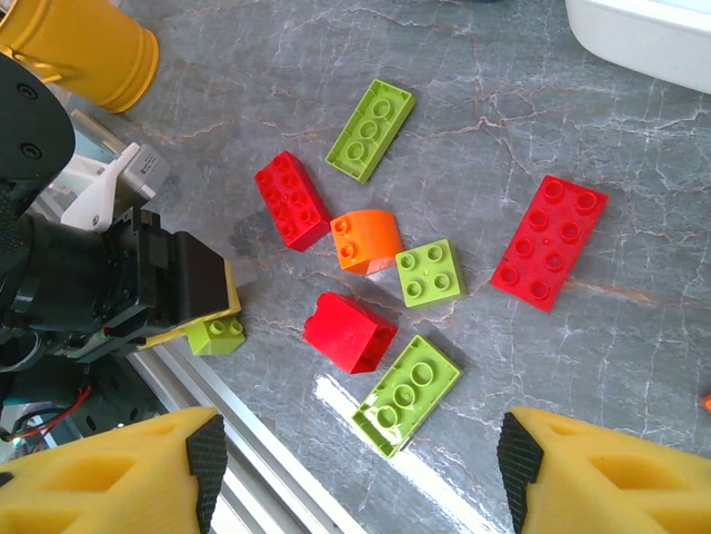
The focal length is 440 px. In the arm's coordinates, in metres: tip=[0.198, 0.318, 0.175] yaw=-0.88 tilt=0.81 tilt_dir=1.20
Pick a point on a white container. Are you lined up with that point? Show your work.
White container: at (656, 38)
Spot straight below the gripper: (497, 390)
Offset right in the image ~ 0.087 m
Offset up in the image ~ 0.149 m
Image right, in the arm's axes = (cos(yaw), sin(yaw)) = (cos(-0.88), sin(-0.88)) = (0.637, -0.771)
Image up, in the arm's axes = (-sin(yaw), cos(yaw)) = (0.771, 0.637)
Move = offset right * image right + offset up * image up = 0.087 * (0.637, -0.771) + 0.149 * (0.771, 0.637) = (0.170, 0.028) m
New position = tip + move = (0.198, 0.318) + (0.170, 0.028) = (0.368, 0.346) m
Distance to move = sqrt(0.170**2 + 0.028**2) = 0.172 m
Lined up (within 0.02 m)? 0.172 >= 0.02, so no
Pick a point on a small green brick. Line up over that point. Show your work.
Small green brick: at (430, 273)
Spot straight below the gripper: (497, 390)
Offset right in the image ~ -0.027 m
Offset up in the image ~ 0.063 m
Image right, in the arm's axes = (cos(yaw), sin(yaw)) = (cos(-0.88), sin(-0.88)) = (0.637, -0.771)
Image up, in the arm's axes = (-sin(yaw), cos(yaw)) = (0.771, 0.637)
Move = offset right * image right + offset up * image up = -0.027 * (0.637, -0.771) + 0.063 * (0.771, 0.637) = (0.031, 0.061) m
New position = tip + move = (0.198, 0.318) + (0.031, 0.061) = (0.229, 0.379) m
Distance to move = sqrt(0.031**2 + 0.061**2) = 0.068 m
Already lined up (within 0.02 m)? 0.068 >= 0.02, so no
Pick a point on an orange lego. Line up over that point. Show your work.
Orange lego: at (367, 234)
Spot straight below the gripper: (497, 390)
Offset right in the image ~ -0.062 m
Offset up in the image ~ 0.089 m
Image right, in the arm's axes = (cos(yaw), sin(yaw)) = (cos(-0.88), sin(-0.88)) = (0.637, -0.771)
Image up, in the arm's axes = (-sin(yaw), cos(yaw)) = (0.771, 0.637)
Move = offset right * image right + offset up * image up = -0.062 * (0.637, -0.771) + 0.089 * (0.771, 0.637) = (0.029, 0.104) m
New position = tip + move = (0.198, 0.318) + (0.029, 0.104) = (0.227, 0.422) m
Distance to move = sqrt(0.029**2 + 0.104**2) = 0.108 m
Already lined up (within 0.02 m)? 0.108 >= 0.02, so no
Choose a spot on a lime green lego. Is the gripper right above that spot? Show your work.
Lime green lego: at (381, 111)
Spot straight below the gripper: (497, 390)
Offset right in the image ~ -0.059 m
Offset up in the image ~ 0.177 m
Image right, in the arm's axes = (cos(yaw), sin(yaw)) = (cos(-0.88), sin(-0.88)) = (0.637, -0.771)
Image up, in the arm's axes = (-sin(yaw), cos(yaw)) = (0.771, 0.637)
Move = offset right * image right + offset up * image up = -0.059 * (0.637, -0.771) + 0.177 * (0.771, 0.637) = (0.099, 0.158) m
New position = tip + move = (0.198, 0.318) + (0.099, 0.158) = (0.297, 0.476) m
Distance to move = sqrt(0.099**2 + 0.158**2) = 0.186 m
Lined up (within 0.02 m)? 0.186 >= 0.02, so no
